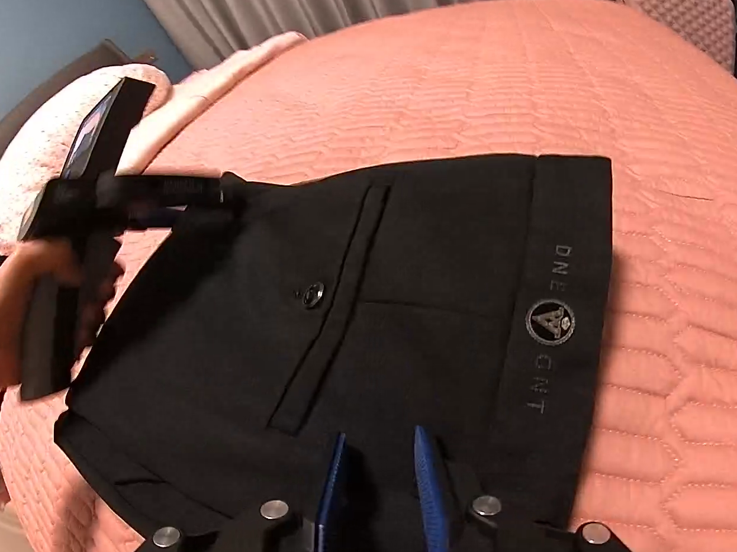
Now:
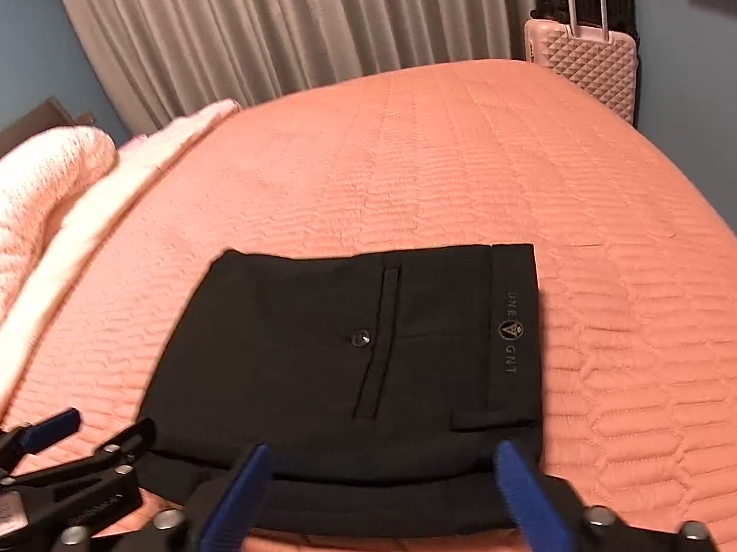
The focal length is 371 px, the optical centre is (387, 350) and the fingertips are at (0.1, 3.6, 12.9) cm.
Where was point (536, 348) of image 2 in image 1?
[596, 346]
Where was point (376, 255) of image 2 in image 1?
[367, 170]
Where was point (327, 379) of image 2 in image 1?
[259, 356]
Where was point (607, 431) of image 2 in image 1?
[684, 515]
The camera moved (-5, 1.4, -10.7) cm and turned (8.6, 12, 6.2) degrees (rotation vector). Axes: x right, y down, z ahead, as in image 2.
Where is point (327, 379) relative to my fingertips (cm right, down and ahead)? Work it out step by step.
Match in image 1: (259, 356)
Lens distortion: small
With the camera's turn undone = (259, 356) rotated by (-8.6, -12, -6.2) degrees = (165, 436)
Disparity in x = 165 - 327 = -162 px
Pixels from centre = 165 - 387 = -222 px
Depth = (focal length * move right - pixels from centre * move ahead) / disparity = (371 * (-5) - (-222) * (-10.7)) / (-162) = (-1855 - 2375.4) / (-162) = -4230.4 / (-162) = 26.1 cm
Right of the camera = (x - centre x) * depth / focal length = (327 - 387) * 26.1 / 371 = -4.2 cm
Down from the camera = (y - centre y) * depth / focal length = (379 - 350) * 26.1 / 371 = 2.0 cm
Offset = (right, down, depth) - fingertips = (-4.2, 2.0, 26.1) - (0.1, 3.6, 12.9) = (-4.3, -1.6, 13.2) cm
Is that point where the fingertips would close? no
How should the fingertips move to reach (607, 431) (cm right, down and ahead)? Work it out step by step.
Match in image 1: (684, 515)
Lens distortion: too large to triangulate
Depth ≈ 21.9 cm
Right of the camera ≈ 15.2 cm
Down from the camera ≈ 5.6 cm
Offset = (right, down, depth) - fingertips = (15.2, 5.6, 21.9) - (0.1, 3.6, 12.9) = (15.1, 2.0, 9.0) cm
Is that point where the fingertips would close? no
